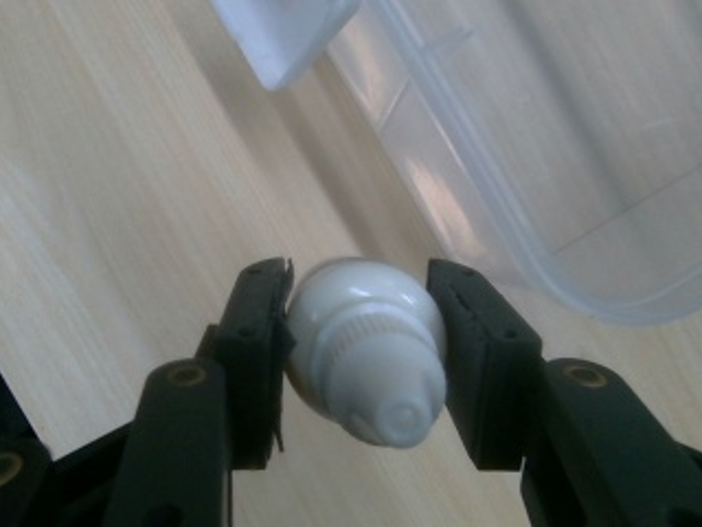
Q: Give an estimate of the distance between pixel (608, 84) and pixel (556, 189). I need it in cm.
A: 5.7
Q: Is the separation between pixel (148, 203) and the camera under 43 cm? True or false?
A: True
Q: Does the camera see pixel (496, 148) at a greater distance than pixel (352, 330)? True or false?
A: True
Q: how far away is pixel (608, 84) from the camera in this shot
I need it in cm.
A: 24.3
